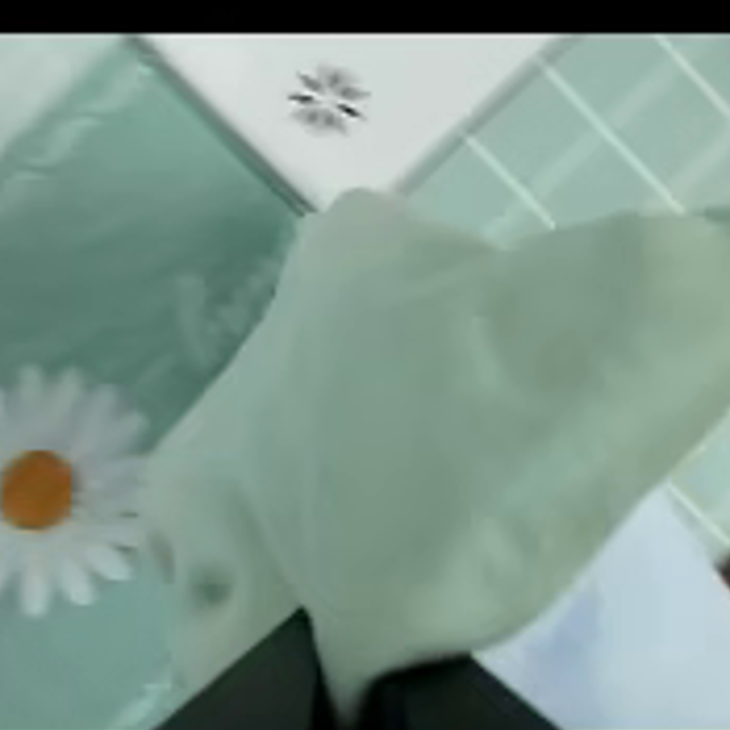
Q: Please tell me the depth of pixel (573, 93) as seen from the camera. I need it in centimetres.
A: Roughly 52.7 cm.
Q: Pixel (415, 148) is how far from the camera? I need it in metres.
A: Its depth is about 0.514 m.
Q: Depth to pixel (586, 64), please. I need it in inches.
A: Close to 20.8 in.
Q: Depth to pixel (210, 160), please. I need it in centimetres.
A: Looks like 50.2 cm.
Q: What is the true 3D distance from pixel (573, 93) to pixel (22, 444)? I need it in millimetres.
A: I get 343 mm.
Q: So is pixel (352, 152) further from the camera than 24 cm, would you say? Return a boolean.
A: true
